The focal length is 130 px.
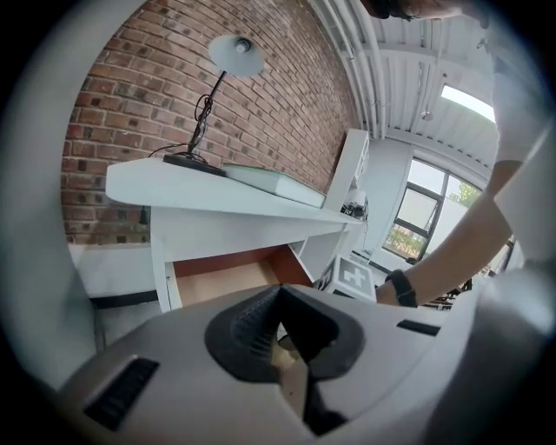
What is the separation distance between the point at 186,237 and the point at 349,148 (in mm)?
1945

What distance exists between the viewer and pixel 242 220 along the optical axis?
150 mm

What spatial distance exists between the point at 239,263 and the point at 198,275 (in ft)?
0.34

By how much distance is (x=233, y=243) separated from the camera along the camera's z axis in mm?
160

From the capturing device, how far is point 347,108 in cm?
134.7

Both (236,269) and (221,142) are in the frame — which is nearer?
(236,269)

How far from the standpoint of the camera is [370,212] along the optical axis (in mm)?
2362

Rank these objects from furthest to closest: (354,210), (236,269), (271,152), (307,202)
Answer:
1. (354,210)
2. (271,152)
3. (236,269)
4. (307,202)

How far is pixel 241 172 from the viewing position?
9.92 inches

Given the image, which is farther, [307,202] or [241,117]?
[241,117]

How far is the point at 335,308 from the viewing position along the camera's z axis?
0.07 m

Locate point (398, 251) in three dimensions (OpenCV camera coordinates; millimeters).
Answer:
(2659, 674, 2299)

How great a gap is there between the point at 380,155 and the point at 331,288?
10.699ft

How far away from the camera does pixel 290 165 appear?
100.2cm

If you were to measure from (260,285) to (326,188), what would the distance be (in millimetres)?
1697

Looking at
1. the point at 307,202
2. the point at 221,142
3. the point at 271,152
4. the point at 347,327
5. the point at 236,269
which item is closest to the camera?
the point at 347,327

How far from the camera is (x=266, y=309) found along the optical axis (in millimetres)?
85

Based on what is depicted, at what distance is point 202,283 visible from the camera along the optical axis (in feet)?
0.76

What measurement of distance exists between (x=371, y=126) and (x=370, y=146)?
19.49 inches

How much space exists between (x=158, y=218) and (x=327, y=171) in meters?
1.77

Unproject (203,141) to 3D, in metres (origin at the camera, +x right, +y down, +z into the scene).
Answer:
(-0.339, -0.362, 0.490)

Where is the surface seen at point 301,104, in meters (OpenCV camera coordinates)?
(0.173, -0.891, 0.798)

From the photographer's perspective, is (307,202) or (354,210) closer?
(307,202)
